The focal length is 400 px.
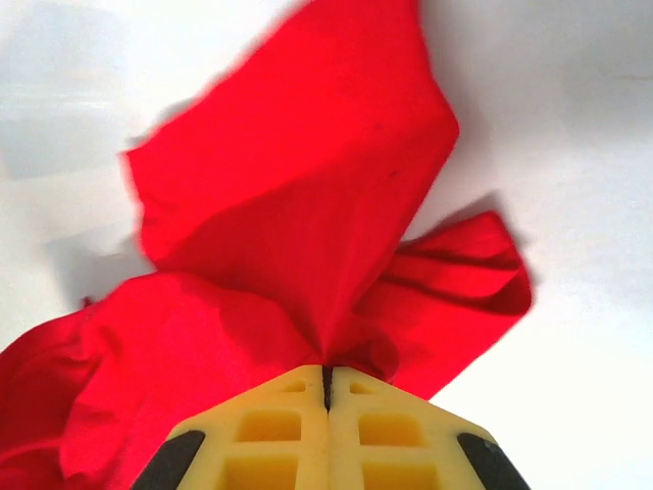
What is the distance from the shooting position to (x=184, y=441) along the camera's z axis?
0.060m

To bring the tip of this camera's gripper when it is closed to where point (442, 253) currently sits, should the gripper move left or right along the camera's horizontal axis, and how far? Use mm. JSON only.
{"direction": "right", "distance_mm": 39}

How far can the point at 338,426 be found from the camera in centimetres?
6.5

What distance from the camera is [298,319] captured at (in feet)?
0.549

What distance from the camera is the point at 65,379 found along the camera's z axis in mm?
236

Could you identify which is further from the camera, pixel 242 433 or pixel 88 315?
pixel 88 315

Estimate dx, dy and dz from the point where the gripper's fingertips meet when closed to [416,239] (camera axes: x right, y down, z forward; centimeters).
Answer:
(3.2, -3.6, 4.9)

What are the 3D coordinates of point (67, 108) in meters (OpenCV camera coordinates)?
(-0.158, -0.084, 0.244)

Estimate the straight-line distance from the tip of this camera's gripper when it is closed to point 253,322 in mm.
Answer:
84

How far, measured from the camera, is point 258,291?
7.11 inches

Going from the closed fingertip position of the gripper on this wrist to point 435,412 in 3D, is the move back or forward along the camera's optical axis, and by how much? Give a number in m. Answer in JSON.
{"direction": "back", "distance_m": 0.025}

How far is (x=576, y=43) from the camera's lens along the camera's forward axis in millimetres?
102

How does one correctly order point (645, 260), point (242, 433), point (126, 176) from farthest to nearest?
1. point (126, 176)
2. point (645, 260)
3. point (242, 433)

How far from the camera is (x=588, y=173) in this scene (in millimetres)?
109

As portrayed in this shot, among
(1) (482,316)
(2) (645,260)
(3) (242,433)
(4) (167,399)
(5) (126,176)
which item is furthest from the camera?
(5) (126,176)

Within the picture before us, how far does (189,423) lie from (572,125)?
117 millimetres

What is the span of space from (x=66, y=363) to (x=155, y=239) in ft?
0.341

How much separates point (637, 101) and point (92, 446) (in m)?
0.275

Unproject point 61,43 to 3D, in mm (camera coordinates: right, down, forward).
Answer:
(-150, -115, 226)

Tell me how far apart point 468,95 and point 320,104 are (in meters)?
0.050

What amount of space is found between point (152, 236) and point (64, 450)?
0.126 m

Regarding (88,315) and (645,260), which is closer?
(645,260)

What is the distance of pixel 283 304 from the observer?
0.566ft

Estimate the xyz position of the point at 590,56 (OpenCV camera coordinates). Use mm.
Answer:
(68, -48, 101)

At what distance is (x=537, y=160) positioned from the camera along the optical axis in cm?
11.5

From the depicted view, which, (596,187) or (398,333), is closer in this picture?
(596,187)

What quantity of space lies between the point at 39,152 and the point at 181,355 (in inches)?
7.85
